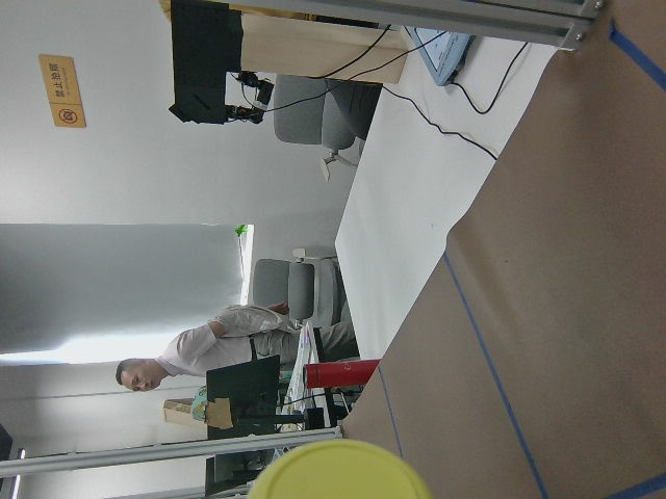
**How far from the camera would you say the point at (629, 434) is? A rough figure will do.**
About 0.45 meters.

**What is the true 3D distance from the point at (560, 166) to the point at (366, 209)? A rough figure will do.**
roughly 0.94 meters

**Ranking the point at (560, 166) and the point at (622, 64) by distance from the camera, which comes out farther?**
Probably the point at (560, 166).

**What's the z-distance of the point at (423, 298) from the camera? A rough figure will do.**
It's about 0.86 meters away.

